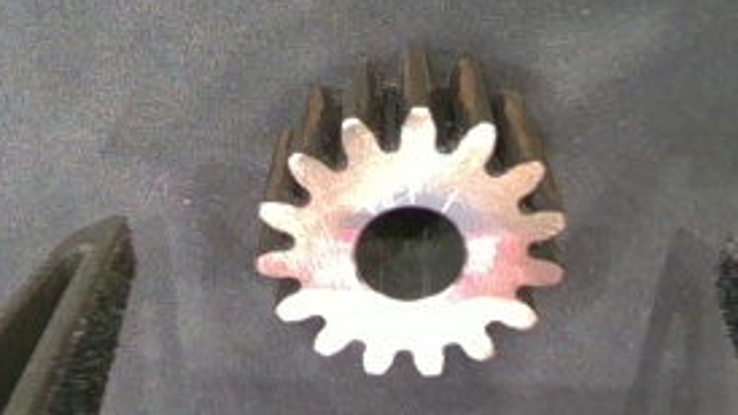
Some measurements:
I need to know: is the spot at pixel [620, 405] nearer the camera than the spot at pixel [192, 36] is? Write 1 for yes and 0 for no. 0
In this picture, how far from the camera is the smaller gear at [408, 246] (cm)? 12.8
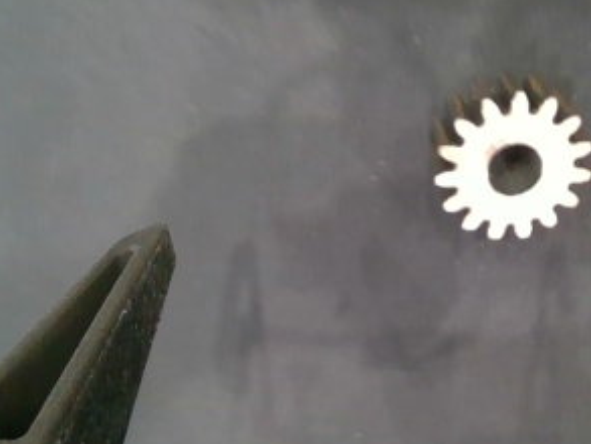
I need to know: is the small gear at [513, 166] nearer the camera than the spot at pixel [144, 265] is? Write 1 for yes and 0 for no. 0
In this picture, how far from the camera is the spot at pixel [152, 327] (cm)? 11.5
